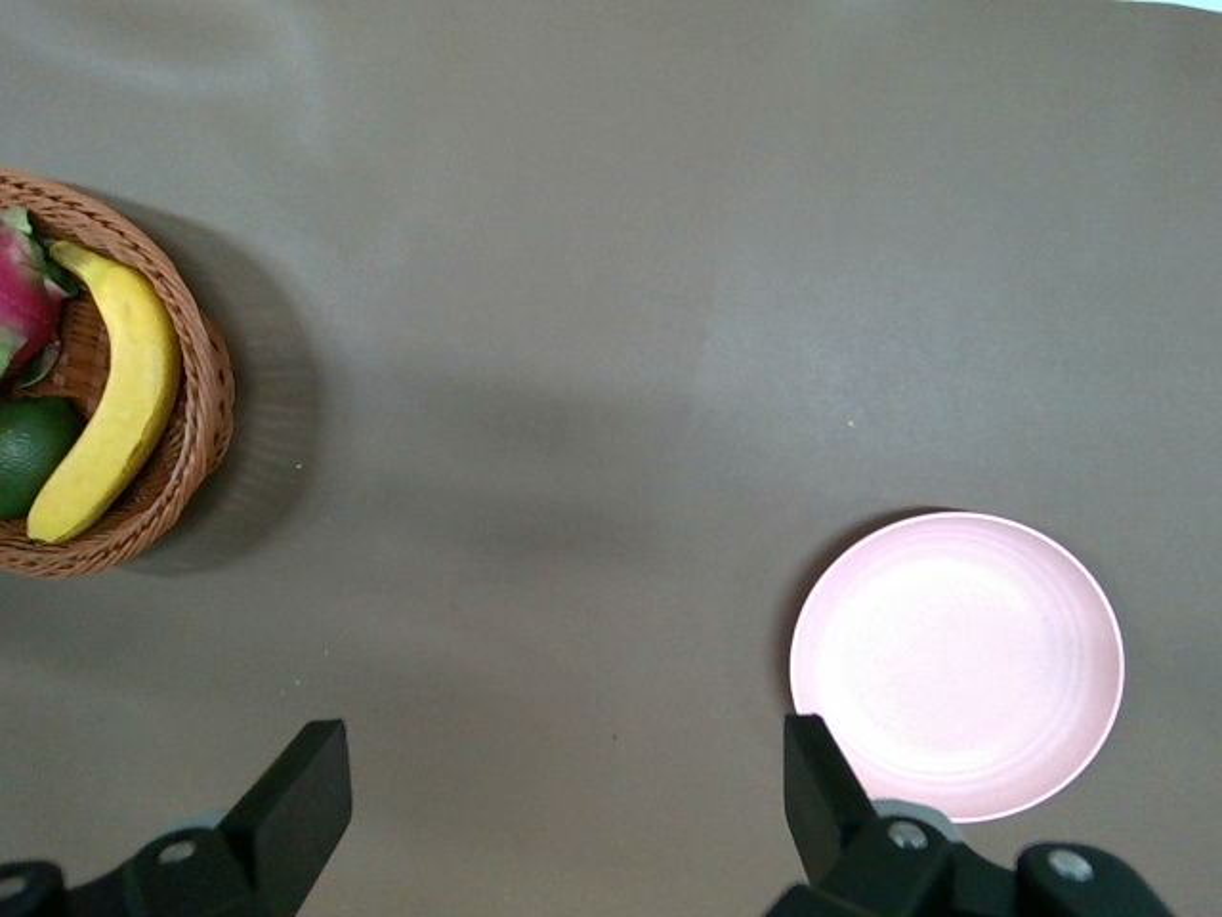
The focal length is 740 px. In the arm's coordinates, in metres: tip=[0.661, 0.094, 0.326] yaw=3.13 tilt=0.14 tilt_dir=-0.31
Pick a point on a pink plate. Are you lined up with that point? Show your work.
Pink plate: pixel (957, 654)
Going straight down, the gripper lands at: (661, 514)
Error right in the image ≈ 0.188 m
Error up in the image ≈ -0.090 m
Image right, in the arm's axes = (cos(yaw), sin(yaw)) = (cos(3.13), sin(3.13)) = (-1.000, 0.012)
Image up, in the arm's axes = (-sin(yaw), cos(yaw)) = (-0.012, -1.000)
Move = error right · image right + error up · image up = 0.188 · (-1.000, 0.012) + (-0.090) · (-0.012, -1.000) = (-0.187, 0.092) m
Target = tip + move = (0.661, 0.094) + (-0.187, 0.092) = (0.474, 0.186) m
Length of the move = √((-0.187)² + 0.092²) = 0.208 m
Lined up (within 0.02 m)? 0.208 ≥ 0.02, so no
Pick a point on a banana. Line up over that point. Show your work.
Banana: pixel (125, 428)
Going straight down, the gripper lands at: (661, 514)
Error right in the image ≈ -0.341 m
Error up in the image ≈ 0.061 m
Image right, in the arm's axes = (cos(yaw), sin(yaw)) = (cos(3.13), sin(3.13)) = (-1.000, 0.012)
Image up, in the arm's axes = (-sin(yaw), cos(yaw)) = (-0.012, -1.000)
Move = error right · image right + error up · image up = -0.341 · (-1.000, 0.012) + 0.061 · (-0.012, -1.000) = (0.340, -0.065) m
Target = tip + move = (0.661, 0.094) + (0.340, -0.065) = (1.001, 0.029) m
Length of the move = √(0.340² + (-0.065)²) = 0.346 m
Lined up before the move (within 0.02 m)? 0.346 ≥ 0.02, so no
